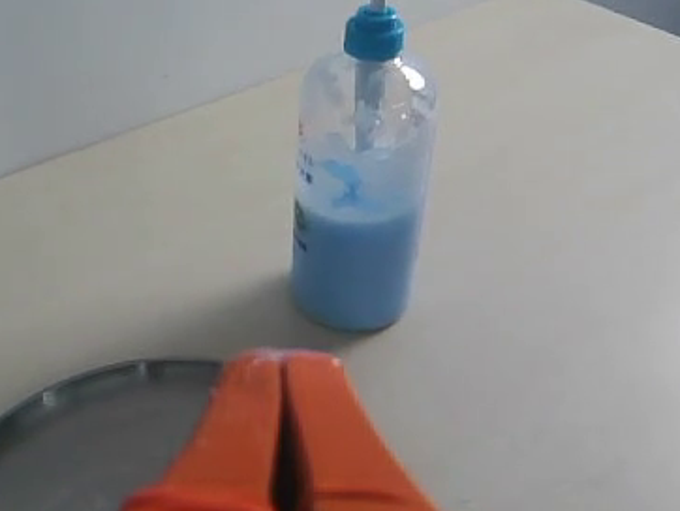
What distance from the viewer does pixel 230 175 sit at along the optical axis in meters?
0.756

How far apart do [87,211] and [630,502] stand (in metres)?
0.431

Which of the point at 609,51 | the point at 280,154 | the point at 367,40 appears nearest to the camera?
the point at 367,40

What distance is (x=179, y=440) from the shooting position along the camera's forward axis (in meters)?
0.541

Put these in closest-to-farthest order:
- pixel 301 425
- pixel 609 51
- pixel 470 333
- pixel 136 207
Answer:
pixel 301 425, pixel 470 333, pixel 136 207, pixel 609 51

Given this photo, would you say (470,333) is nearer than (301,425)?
No

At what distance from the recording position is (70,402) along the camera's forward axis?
548 mm

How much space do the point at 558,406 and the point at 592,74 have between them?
17.97 inches

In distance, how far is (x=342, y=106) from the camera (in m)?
0.535

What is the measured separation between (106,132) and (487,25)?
44.9 centimetres

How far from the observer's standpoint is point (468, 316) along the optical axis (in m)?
0.642

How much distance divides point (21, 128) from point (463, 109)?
0.395 m

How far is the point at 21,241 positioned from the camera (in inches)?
26.63

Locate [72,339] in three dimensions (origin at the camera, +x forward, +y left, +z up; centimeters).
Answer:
(60.4, 17.6, -5.5)

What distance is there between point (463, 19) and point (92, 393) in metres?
0.638

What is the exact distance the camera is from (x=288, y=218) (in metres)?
0.716

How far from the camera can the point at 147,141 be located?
789 mm

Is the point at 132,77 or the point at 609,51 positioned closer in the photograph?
the point at 132,77

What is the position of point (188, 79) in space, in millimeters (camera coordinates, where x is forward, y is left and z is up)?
(818, 136, 158)

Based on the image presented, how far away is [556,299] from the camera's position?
26.00 inches

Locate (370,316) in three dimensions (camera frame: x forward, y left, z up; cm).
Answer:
(62.5, -2.0, -4.0)

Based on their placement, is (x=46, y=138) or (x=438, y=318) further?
(x=46, y=138)

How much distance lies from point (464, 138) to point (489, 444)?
1.117ft
